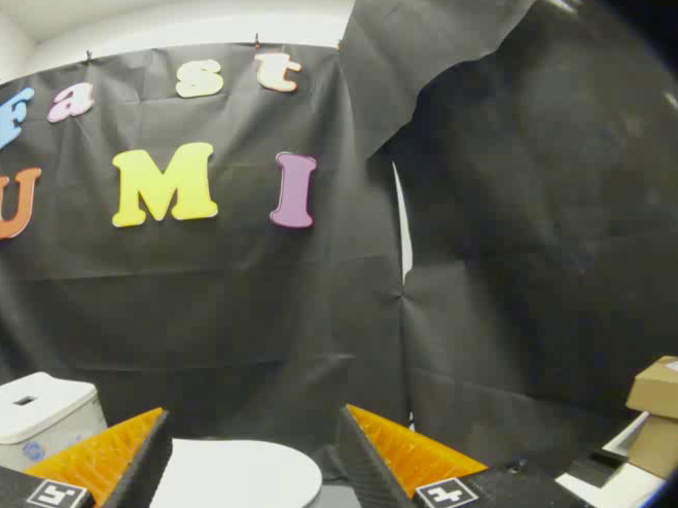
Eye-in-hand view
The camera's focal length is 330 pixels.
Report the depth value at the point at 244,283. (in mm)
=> It's 1123 mm away.
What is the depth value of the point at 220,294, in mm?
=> The camera is 1092 mm from the point at 220,294.
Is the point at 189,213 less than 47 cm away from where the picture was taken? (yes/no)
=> No
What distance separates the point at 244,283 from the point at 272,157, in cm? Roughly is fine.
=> ~56 cm
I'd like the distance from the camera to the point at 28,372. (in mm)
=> Maybe 783 mm.
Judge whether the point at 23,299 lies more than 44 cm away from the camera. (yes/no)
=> Yes
